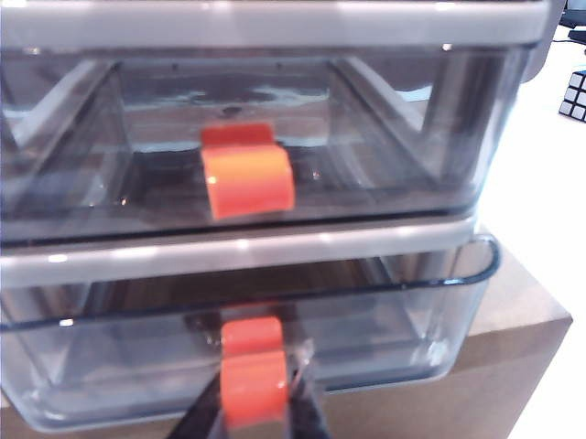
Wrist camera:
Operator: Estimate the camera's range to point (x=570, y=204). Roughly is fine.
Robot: about 0.41 meters
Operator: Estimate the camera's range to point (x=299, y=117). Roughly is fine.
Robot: about 0.10 meters
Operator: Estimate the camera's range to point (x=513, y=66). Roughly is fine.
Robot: about 0.10 meters
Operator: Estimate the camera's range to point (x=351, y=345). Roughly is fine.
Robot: about 0.13 meters
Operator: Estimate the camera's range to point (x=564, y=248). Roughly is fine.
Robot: about 0.35 meters
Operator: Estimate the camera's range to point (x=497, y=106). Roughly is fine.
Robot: about 0.10 meters
